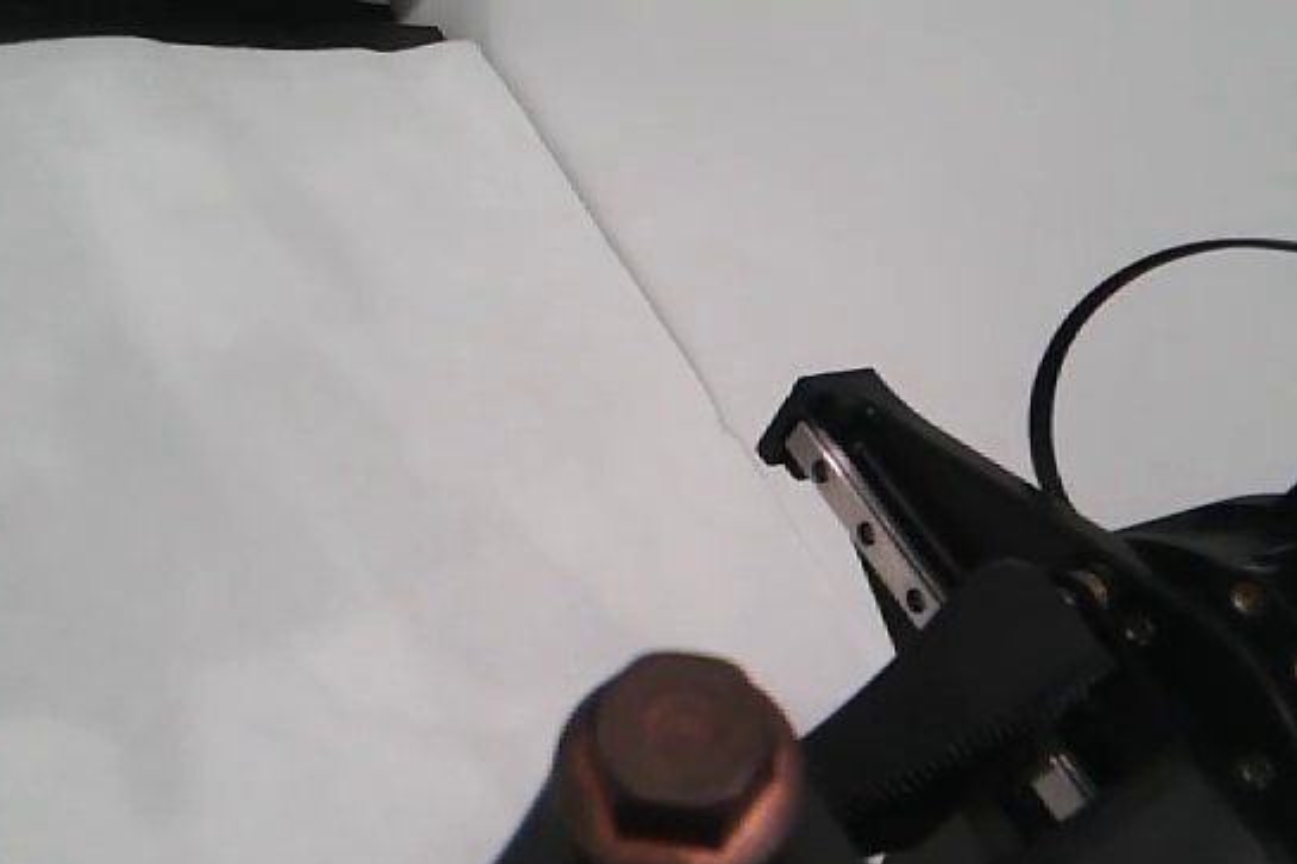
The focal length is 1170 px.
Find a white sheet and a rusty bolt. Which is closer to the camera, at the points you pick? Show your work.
White sheet: pixel (310, 458), depth: about 53.6 cm
Rusty bolt: pixel (681, 767), depth: about 8.1 cm
Compare the depths: 8.1 < 53.6
Answer: rusty bolt
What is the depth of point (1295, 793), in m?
0.169
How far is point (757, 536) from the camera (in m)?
0.782
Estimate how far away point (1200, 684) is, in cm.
18.2
